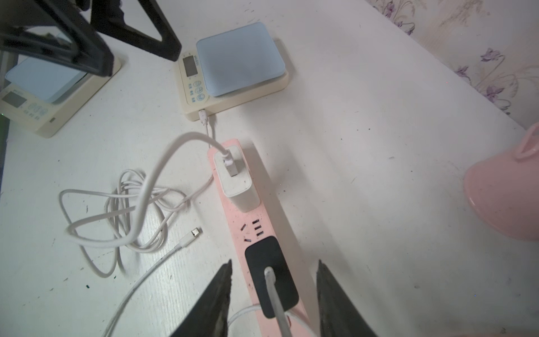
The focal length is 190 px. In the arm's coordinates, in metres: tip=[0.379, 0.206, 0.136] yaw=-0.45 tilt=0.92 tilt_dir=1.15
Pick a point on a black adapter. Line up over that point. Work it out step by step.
Black adapter: pixel (256, 263)
Spot straight below the gripper: (274, 272)
Error right in the image ≈ -0.014 m
Error up in the image ≈ 0.006 m
Image right, in the arm's axes = (cos(yaw), sin(yaw)) = (cos(-0.45), sin(-0.45)) = (0.900, -0.435)
Image up, in the arm's axes = (-sin(yaw), cos(yaw)) = (0.435, 0.900)
Move = error right · image right + error up · image up = -0.014 · (0.900, -0.435) + 0.006 · (0.435, 0.900) = (-0.010, 0.011) m
Goal = tip + move = (0.379, 0.206) + (-0.010, 0.011) = (0.369, 0.217) m
Length of the move = √((-0.010)² + 0.011²) = 0.015 m
Lined up already (within 0.02 m)? 0.015 < 0.02, so yes
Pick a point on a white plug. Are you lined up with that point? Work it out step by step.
White plug: pixel (203, 115)
Spot straight below the gripper: (274, 272)
Error right in the image ≈ -0.108 m
Error up in the image ≈ 0.192 m
Image right, in the arm's axes = (cos(yaw), sin(yaw)) = (cos(-0.45), sin(-0.45)) = (0.900, -0.435)
Image up, in the arm's axes = (-sin(yaw), cos(yaw)) = (0.435, 0.900)
Move = error right · image right + error up · image up = -0.108 · (0.900, -0.435) + 0.192 · (0.435, 0.900) = (-0.014, 0.220) m
Goal = tip + move = (0.379, 0.206) + (-0.014, 0.220) = (0.365, 0.426) m
Length of the move = √((-0.014)² + 0.220²) = 0.220 m
Lined up (within 0.02 m)? 0.220 ≥ 0.02, so no
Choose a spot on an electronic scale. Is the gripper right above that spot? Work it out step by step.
Electronic scale: pixel (239, 58)
Spot straight below the gripper: (274, 272)
Error right in the image ≈ -0.058 m
Error up in the image ≈ 0.282 m
Image right, in the arm's axes = (cos(yaw), sin(yaw)) = (cos(-0.45), sin(-0.45)) = (0.900, -0.435)
Image up, in the arm's axes = (-sin(yaw), cos(yaw)) = (0.435, 0.900)
Move = error right · image right + error up · image up = -0.058 · (0.900, -0.435) + 0.282 · (0.435, 0.900) = (0.070, 0.279) m
Goal = tip + move = (0.379, 0.206) + (0.070, 0.279) = (0.449, 0.485) m
Length of the move = √(0.070² + 0.279²) = 0.288 m
Lined up (within 0.02 m)? 0.288 ≥ 0.02, so no
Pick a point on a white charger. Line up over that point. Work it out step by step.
White charger: pixel (236, 181)
Spot straight below the gripper: (274, 272)
Error right in the image ≈ -0.034 m
Error up in the image ≈ 0.065 m
Image right, in the arm's axes = (cos(yaw), sin(yaw)) = (cos(-0.45), sin(-0.45)) = (0.900, -0.435)
Image up, in the arm's axes = (-sin(yaw), cos(yaw)) = (0.435, 0.900)
Move = error right · image right + error up · image up = -0.034 · (0.900, -0.435) + 0.065 · (0.435, 0.900) = (-0.002, 0.073) m
Goal = tip + move = (0.379, 0.206) + (-0.002, 0.073) = (0.377, 0.279) m
Length of the move = √((-0.002)² + 0.073²) = 0.073 m
Lined up already (within 0.02 m)? 0.073 ≥ 0.02, so no
